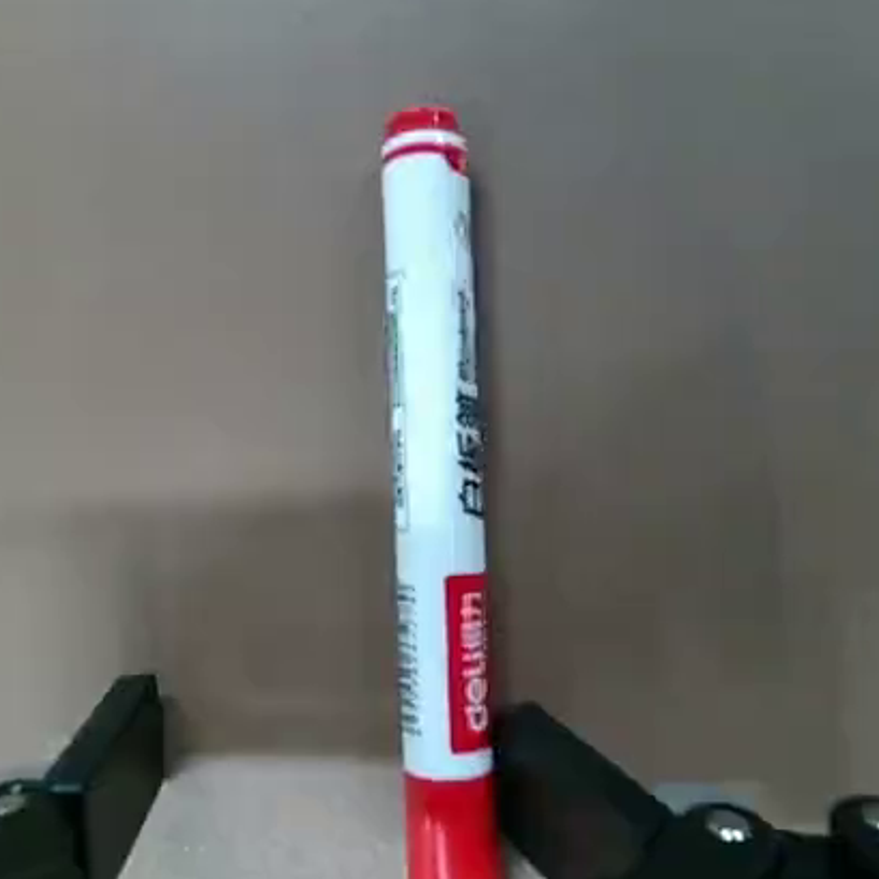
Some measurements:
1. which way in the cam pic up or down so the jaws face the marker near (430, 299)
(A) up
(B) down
(A) up
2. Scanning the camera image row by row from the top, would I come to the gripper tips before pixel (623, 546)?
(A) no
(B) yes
(A) no
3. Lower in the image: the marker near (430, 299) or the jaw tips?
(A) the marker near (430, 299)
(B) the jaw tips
(B) the jaw tips
